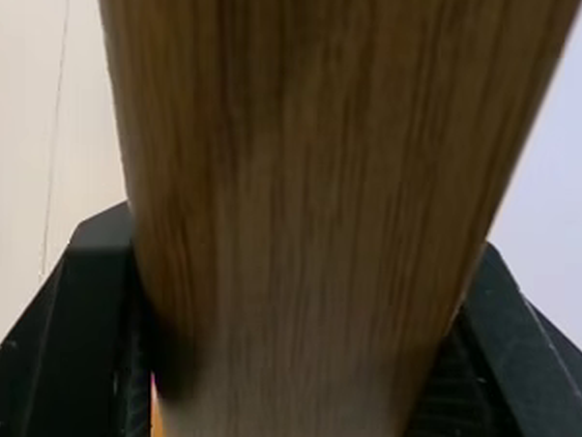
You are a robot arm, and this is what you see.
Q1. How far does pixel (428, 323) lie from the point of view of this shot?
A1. About 6.9 centimeters

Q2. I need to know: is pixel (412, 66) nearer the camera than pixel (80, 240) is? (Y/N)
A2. Y

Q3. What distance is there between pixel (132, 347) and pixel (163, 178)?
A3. About 1.8 centimeters

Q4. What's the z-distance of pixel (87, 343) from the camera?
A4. About 6.4 centimeters

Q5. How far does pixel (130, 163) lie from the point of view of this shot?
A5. About 6.0 centimeters

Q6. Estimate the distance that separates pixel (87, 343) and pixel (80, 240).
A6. About 1.7 centimeters

